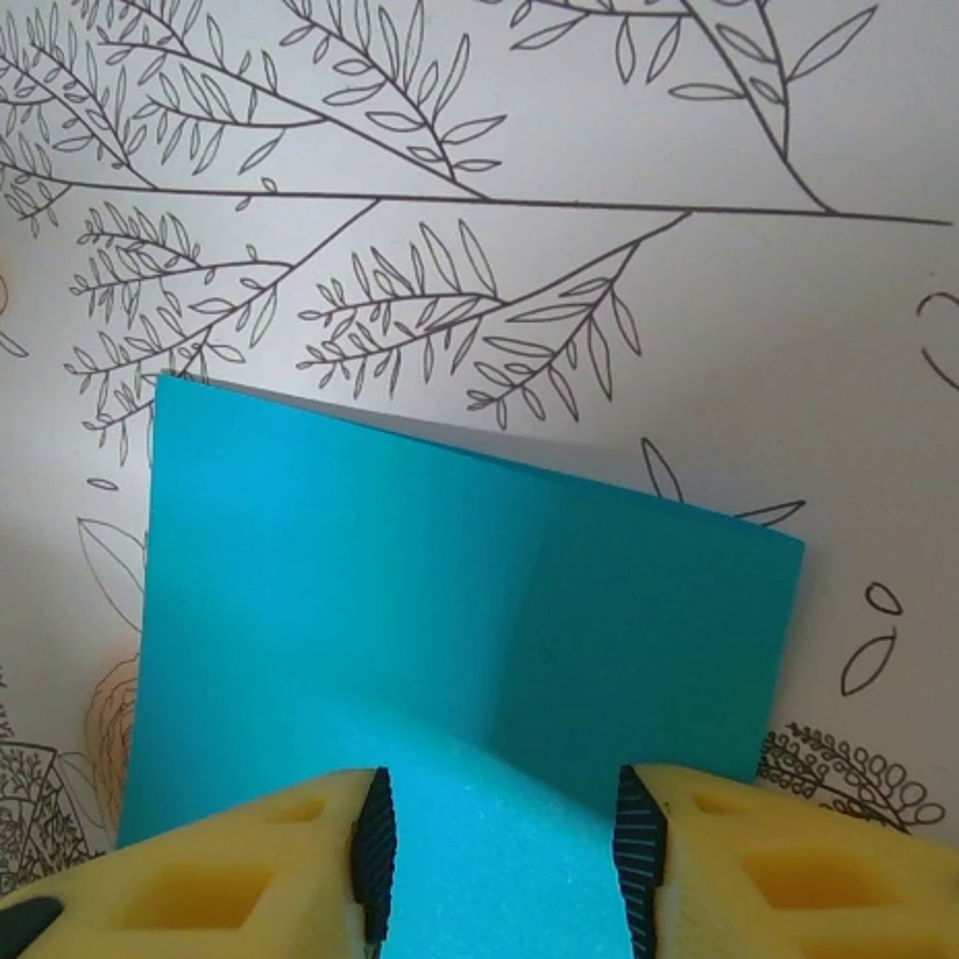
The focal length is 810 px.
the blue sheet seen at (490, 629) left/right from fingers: 0.002m left
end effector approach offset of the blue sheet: 0.014m
